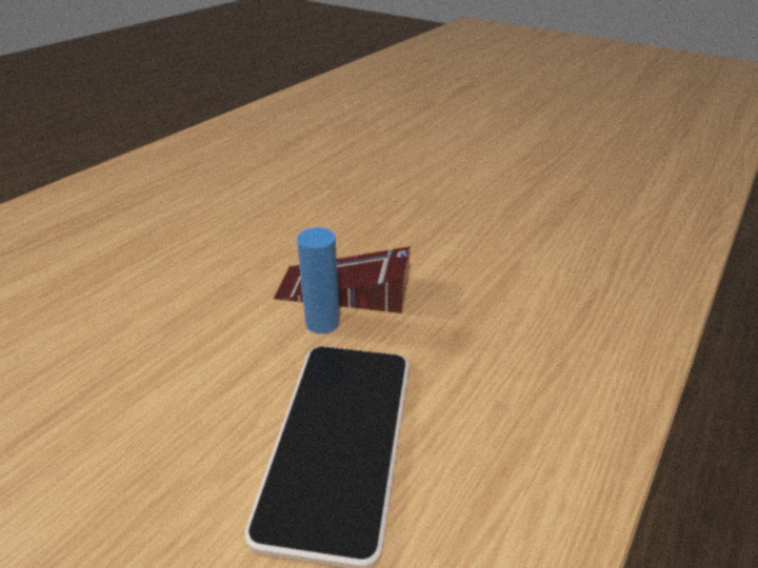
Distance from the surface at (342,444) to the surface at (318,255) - 12 cm
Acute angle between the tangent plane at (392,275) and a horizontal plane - 17°
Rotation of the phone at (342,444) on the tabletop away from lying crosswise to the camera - 81°
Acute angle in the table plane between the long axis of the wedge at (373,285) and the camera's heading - 81°
